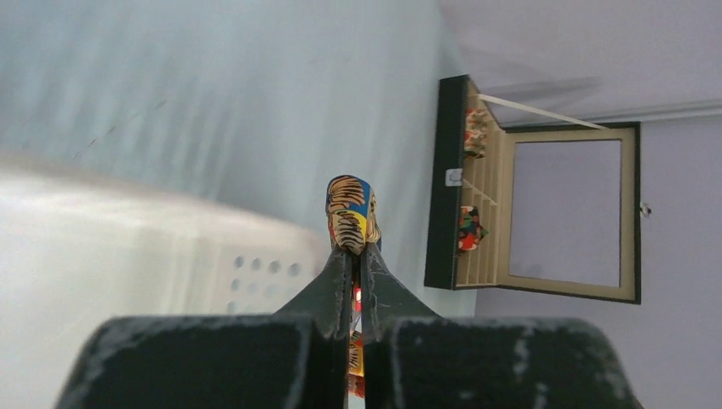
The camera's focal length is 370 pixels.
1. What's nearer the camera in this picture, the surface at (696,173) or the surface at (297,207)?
the surface at (297,207)
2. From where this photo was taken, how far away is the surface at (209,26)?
~245 millimeters
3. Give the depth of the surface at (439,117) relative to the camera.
~590 millimeters
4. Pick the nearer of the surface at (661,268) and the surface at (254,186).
the surface at (254,186)
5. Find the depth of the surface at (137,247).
~207 millimeters
